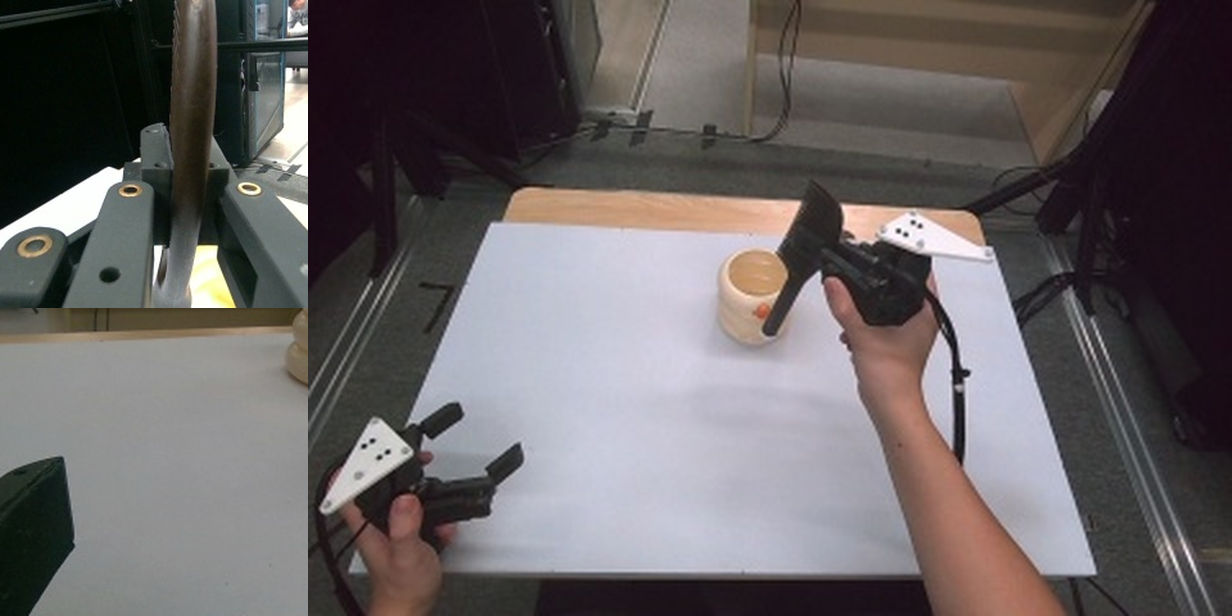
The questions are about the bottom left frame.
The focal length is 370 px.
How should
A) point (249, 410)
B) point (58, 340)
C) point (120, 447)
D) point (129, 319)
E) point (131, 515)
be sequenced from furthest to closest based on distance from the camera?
1. point (129, 319)
2. point (58, 340)
3. point (249, 410)
4. point (120, 447)
5. point (131, 515)

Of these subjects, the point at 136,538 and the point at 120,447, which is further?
the point at 120,447

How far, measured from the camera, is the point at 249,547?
0.609 feet

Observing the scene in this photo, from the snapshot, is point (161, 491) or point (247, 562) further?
point (161, 491)

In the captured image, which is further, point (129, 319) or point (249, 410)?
point (129, 319)

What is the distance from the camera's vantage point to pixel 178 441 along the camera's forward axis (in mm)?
269

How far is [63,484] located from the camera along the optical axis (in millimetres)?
90

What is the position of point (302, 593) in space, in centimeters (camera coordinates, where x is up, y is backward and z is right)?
(-6.2, -16.3, 6.9)

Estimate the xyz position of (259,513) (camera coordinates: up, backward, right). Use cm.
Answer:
(-3.0, -20.7, 6.1)

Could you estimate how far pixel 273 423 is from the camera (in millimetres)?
297

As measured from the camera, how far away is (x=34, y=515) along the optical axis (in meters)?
0.079

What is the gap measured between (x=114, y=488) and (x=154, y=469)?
0.030 m

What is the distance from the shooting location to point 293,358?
36.9 centimetres

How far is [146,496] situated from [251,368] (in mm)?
249

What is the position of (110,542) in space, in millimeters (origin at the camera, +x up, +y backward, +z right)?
(-40, -188, -21)

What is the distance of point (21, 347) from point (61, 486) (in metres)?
0.355

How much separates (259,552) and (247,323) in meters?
1.740

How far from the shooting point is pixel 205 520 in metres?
0.202

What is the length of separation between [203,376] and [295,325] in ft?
0.355

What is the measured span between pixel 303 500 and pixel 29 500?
0.602 feet

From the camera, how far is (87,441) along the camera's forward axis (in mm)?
264

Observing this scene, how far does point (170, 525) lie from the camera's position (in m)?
0.198

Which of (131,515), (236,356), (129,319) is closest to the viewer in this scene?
(131,515)
